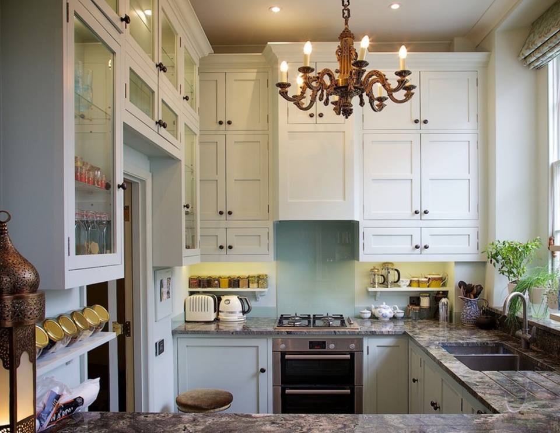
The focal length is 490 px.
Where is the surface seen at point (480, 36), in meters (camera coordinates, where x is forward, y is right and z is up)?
(3.89, 1.59, 1.42)

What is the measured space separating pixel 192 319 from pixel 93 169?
7.68 ft

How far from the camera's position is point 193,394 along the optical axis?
3.30 metres

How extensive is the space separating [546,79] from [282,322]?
8.62ft

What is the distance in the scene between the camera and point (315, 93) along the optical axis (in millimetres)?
2443

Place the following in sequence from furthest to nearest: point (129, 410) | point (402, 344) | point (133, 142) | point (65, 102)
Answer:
point (402, 344), point (129, 410), point (133, 142), point (65, 102)

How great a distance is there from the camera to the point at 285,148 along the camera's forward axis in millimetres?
3766

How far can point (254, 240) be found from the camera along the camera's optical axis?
391cm

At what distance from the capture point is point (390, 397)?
3602 mm

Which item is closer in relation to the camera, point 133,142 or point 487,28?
point 133,142

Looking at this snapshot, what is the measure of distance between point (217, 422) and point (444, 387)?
149 cm

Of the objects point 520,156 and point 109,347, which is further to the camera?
point 520,156

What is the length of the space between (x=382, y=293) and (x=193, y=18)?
260 cm

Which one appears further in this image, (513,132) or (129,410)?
(513,132)

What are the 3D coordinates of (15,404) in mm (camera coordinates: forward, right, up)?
(1256, -675, -479)

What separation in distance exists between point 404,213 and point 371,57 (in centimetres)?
123

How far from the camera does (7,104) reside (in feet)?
5.19

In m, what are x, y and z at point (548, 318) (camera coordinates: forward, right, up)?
(3.13, 1.71, -0.65)

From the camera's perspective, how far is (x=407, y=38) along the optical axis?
4070 millimetres

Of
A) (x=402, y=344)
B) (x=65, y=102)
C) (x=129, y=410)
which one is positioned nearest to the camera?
(x=65, y=102)

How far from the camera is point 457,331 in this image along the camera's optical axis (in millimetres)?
3539

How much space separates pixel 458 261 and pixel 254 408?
1.91 metres

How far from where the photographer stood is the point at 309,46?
2.23 m
